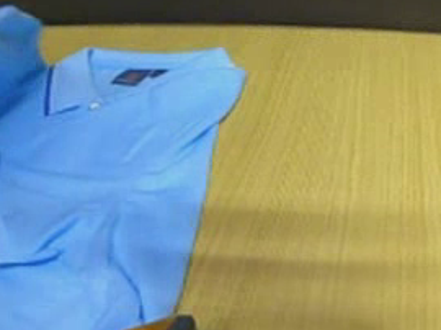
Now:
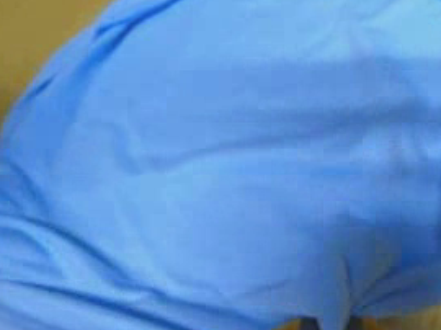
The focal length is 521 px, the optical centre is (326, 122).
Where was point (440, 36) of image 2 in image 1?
out of view
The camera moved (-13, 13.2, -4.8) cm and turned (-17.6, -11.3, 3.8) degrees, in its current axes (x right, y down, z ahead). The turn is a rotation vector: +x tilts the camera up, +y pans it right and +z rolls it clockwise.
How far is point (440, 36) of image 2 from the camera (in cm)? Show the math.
Match in image 1: out of view, so can't triangulate
Depth ≈ 28.8 cm
